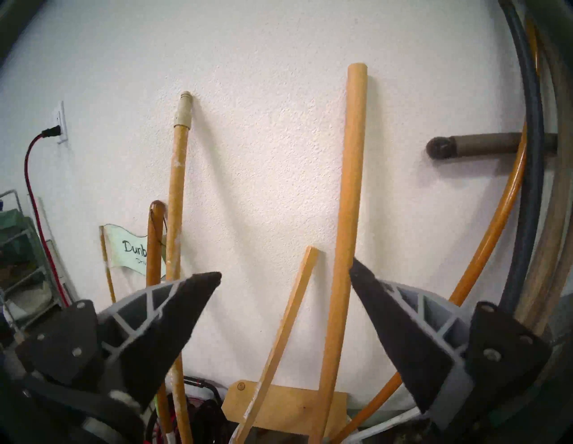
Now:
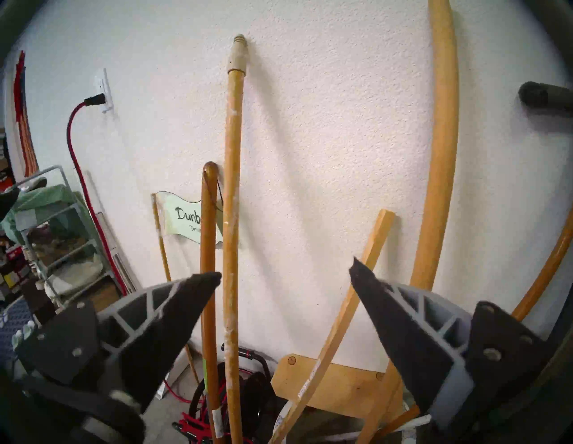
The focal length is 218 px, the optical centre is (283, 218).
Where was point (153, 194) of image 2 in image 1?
[101, 226]
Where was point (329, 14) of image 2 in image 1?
[263, 81]
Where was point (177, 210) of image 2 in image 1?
[124, 242]
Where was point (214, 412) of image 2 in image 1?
[168, 435]
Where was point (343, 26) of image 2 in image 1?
[274, 93]
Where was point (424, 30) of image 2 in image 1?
[342, 97]
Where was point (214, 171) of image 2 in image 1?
[161, 209]
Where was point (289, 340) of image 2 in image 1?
[238, 367]
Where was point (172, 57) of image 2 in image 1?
[125, 102]
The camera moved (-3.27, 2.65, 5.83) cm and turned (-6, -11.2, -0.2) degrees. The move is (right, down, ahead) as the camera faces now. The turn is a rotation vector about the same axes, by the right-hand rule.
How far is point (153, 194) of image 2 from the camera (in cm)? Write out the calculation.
Same point in image 1: (101, 226)
Lens distortion: too large to triangulate
Depth ≈ 58.5 cm
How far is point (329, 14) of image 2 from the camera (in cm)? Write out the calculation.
Same point in image 1: (263, 81)
Lens distortion: too large to triangulate
Depth ≈ 26.9 cm
